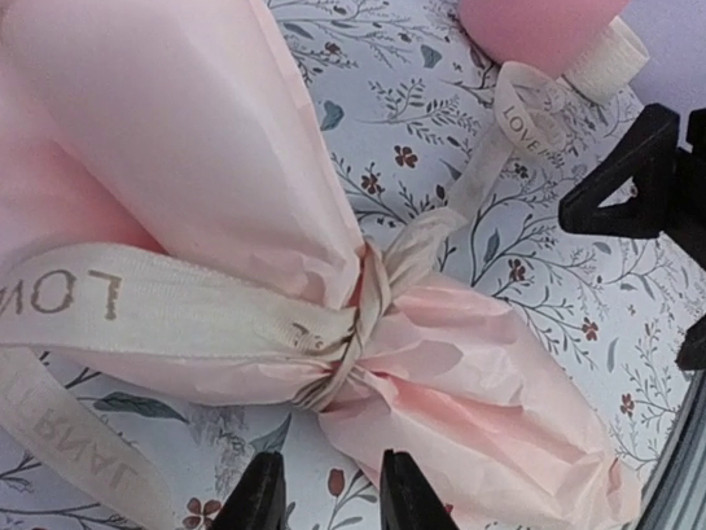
The z-distance from the camera to the point at (354,320) is 127 millimetres.
Seen from the camera, the point at (430,42) lies at a depth of 329 millimetres.
The point at (323,390) lies at roughly 128 millimetres from the camera.
Relative to the camera, the point at (619,402) sits at a depth of 254 millimetres.
The distance from the camera to the point at (337,419) is 130 millimetres.
Looking through the camera, the point at (231,73) is about 81 millimetres away.
The point at (656,364) lies at roughly 291 millimetres from the camera.
The point at (337,419) lies at a distance from the point at (231,73) of about 101 millimetres.
